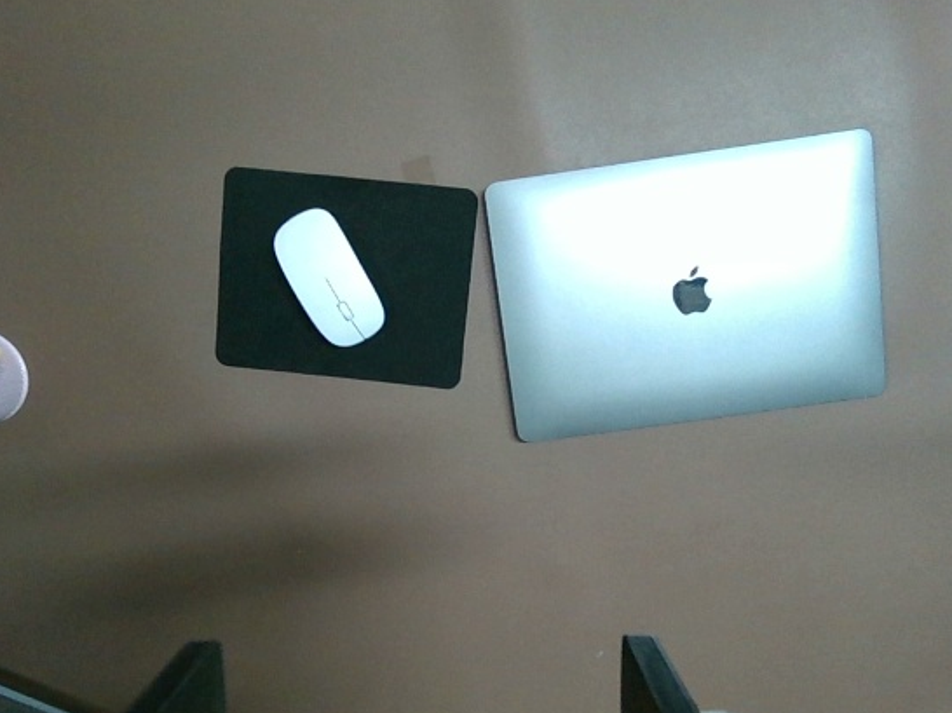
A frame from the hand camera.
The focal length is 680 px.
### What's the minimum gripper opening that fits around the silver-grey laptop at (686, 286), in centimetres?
20.7 cm

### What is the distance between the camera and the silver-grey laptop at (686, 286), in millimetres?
537 mm

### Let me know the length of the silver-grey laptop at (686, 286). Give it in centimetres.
30.1 cm

